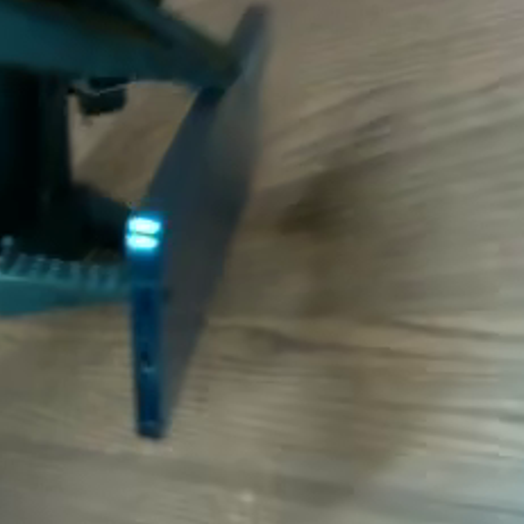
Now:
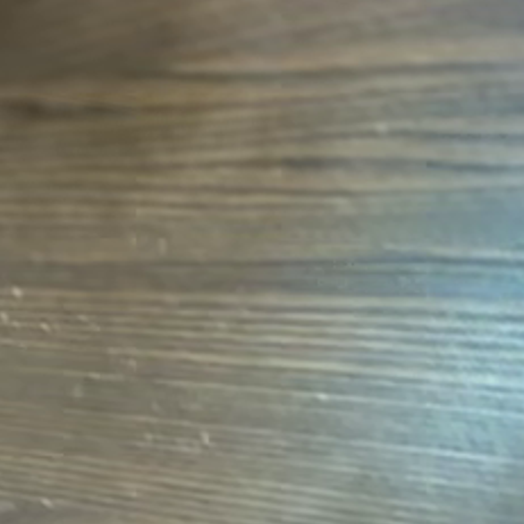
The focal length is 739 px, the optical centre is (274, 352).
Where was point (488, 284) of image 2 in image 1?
out of view
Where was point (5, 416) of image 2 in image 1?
out of view
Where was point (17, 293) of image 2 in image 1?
[249, 499]
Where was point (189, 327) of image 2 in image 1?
out of view
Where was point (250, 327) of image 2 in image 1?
out of view
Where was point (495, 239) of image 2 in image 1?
out of view
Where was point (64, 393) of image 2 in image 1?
out of view
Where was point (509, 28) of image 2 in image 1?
out of view
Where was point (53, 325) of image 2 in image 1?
out of view
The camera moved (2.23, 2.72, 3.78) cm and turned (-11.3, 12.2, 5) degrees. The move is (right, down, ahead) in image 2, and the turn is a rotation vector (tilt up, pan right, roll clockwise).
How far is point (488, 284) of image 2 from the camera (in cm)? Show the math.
Match in image 1: out of view, so can't triangulate
Depth: about 21.8 cm
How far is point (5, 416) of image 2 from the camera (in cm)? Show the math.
Match in image 1: out of view, so can't triangulate
Depth: about 27.9 cm
